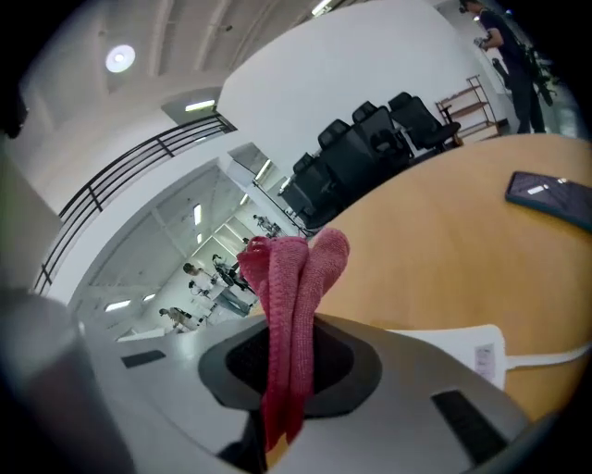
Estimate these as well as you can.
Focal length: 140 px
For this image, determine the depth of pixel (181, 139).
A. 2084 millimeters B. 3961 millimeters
A. 2084 millimeters

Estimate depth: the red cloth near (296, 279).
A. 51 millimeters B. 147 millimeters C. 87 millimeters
C. 87 millimeters

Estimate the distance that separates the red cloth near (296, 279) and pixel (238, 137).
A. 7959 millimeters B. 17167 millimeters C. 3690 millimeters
C. 3690 millimeters

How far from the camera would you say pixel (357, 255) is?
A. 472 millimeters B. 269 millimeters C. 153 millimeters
B. 269 millimeters

